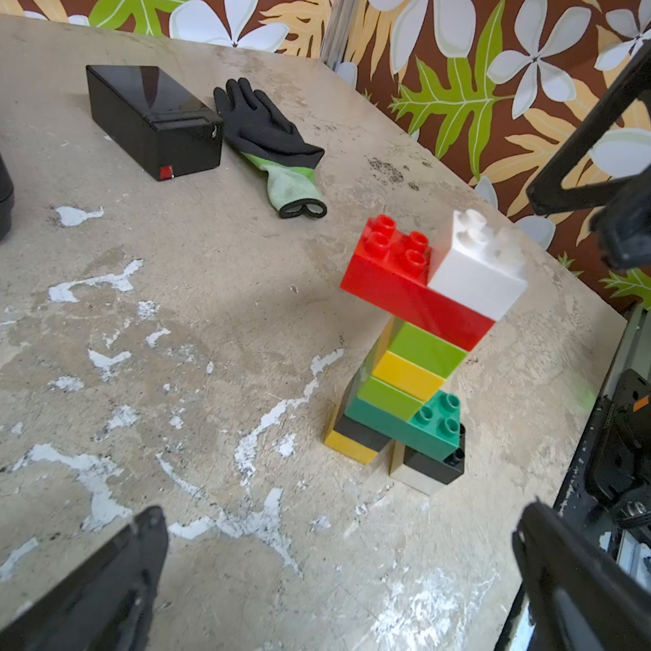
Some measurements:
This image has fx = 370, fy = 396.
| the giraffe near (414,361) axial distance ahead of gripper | 8 cm. |
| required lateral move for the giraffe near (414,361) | Right. |
